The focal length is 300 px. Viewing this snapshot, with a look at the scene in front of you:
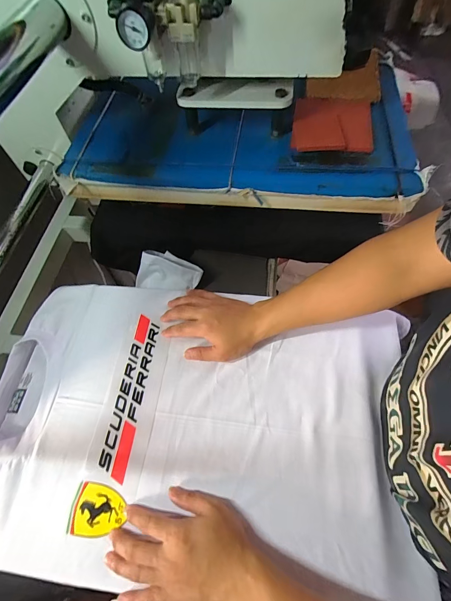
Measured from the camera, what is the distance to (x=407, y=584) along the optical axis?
13.32 inches

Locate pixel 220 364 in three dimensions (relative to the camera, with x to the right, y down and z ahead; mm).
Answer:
(-8, 98, 461)

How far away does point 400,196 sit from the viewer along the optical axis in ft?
1.523

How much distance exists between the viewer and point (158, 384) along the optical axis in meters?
0.453

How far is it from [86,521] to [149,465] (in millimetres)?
96

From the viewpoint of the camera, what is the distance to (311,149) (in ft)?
1.621

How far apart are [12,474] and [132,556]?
21.6cm

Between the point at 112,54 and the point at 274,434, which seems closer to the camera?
the point at 274,434

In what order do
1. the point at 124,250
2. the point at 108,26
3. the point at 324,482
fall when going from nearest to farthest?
1. the point at 324,482
2. the point at 108,26
3. the point at 124,250

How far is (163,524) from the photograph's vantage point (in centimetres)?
34.0

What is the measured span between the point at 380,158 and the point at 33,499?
708 mm

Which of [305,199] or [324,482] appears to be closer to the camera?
[324,482]

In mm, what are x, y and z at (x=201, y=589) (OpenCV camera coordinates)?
(-26, 301, 313)

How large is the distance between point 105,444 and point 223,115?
21.53 inches

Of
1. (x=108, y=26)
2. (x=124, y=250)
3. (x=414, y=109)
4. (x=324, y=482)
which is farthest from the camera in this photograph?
(x=414, y=109)

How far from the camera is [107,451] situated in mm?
413

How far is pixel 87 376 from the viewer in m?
0.465

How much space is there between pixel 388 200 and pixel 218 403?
40.7 centimetres

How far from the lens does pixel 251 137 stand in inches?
20.06

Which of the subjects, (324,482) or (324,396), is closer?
(324,482)

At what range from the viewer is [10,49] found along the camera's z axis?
46.4 cm

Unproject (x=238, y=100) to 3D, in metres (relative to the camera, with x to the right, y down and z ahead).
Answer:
(0.020, -0.314, 0.474)

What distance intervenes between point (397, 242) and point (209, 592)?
16.94 inches
